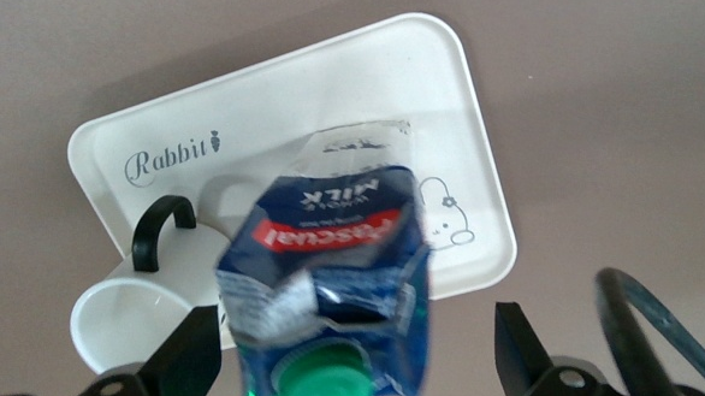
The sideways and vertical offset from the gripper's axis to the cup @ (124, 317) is 176 mm left and 85 mm down.
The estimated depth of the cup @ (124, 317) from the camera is 330 mm.
